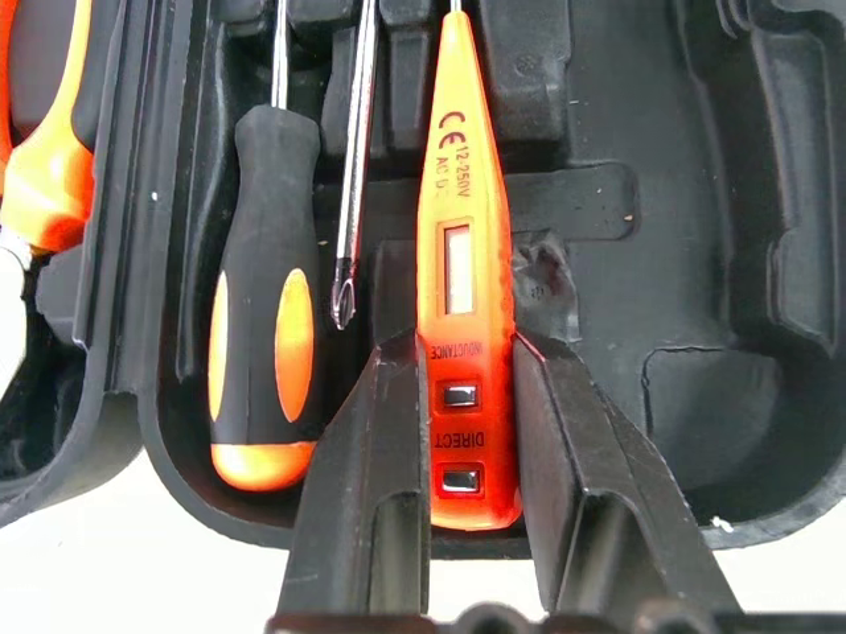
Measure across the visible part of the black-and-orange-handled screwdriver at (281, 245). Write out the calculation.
Actual span ≈ 1.9 cm
Endpoints: (225, 245), (316, 245)
Span in pixels = 316 - 225 = 91 px
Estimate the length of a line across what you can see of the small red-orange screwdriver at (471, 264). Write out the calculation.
Actual span ≈ 1.7 cm
Endpoints: (417, 266), (510, 263)
Span in pixels = √((510 - 417)² + (266 - 263)²) = 93 px
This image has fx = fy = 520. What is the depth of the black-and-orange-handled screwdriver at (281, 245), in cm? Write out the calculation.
Distance = focal length × actual span / span in pixels = 520 × 1.9 / 91 = 10.9 cm
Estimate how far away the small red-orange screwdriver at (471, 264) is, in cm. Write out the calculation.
Distance = focal length × actual span / span in pixels = 520 × 1.7 / 93 = 9.5 cm
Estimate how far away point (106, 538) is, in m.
0.126
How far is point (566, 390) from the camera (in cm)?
7.4
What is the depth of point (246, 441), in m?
0.098
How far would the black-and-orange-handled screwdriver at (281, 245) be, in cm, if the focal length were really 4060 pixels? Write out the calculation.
Distance = focal length × actual span / span in pixels = 4060 × 1.9 / 91 = 84.8 cm
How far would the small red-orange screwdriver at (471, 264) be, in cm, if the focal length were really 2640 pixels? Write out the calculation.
Distance = focal length × actual span / span in pixels = 2640 × 1.7 / 93 = 48.3 cm
